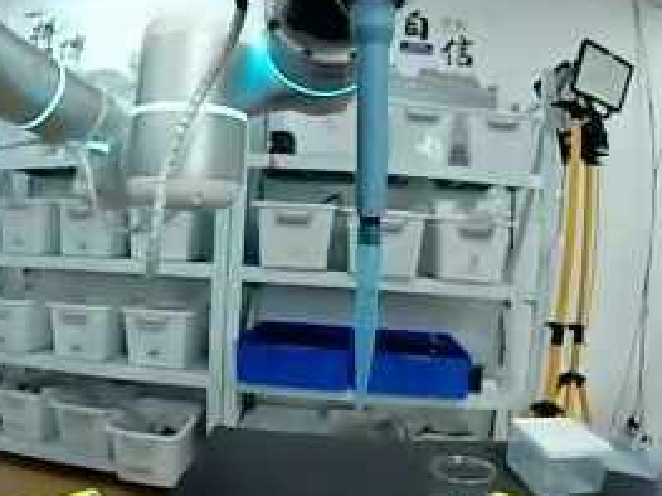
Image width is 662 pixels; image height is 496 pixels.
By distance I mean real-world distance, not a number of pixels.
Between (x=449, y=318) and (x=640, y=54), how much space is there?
1837 millimetres

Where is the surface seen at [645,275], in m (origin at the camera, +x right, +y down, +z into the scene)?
(1.626, 0.095, 2.400)

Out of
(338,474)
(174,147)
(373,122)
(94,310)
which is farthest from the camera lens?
(94,310)

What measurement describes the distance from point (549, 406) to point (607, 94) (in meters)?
1.14

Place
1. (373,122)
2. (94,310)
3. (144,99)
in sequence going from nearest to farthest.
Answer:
(373,122) → (144,99) → (94,310)

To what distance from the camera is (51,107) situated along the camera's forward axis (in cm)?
59.8

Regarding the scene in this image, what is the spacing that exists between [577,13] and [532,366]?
1.90 m

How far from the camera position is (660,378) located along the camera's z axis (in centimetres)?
241.4

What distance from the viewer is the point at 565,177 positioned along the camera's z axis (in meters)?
1.86

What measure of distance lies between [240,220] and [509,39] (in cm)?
165.3

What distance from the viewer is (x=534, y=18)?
245.0cm

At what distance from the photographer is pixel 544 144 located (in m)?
1.91

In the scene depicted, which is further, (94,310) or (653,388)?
(653,388)

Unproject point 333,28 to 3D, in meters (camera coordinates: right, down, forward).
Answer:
(0.003, -0.146, 0.332)

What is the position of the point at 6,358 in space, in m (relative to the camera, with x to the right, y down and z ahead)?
(-1.387, 0.441, 1.931)

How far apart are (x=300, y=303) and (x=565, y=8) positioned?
82.37 inches

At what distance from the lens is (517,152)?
74.84 inches

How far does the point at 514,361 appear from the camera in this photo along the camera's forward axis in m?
2.31

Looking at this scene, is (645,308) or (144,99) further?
(645,308)

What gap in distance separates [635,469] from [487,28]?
2.37 meters

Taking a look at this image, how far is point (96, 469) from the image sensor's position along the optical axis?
2065 millimetres

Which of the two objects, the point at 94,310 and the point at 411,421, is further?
the point at 411,421

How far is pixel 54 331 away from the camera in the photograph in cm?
196.4
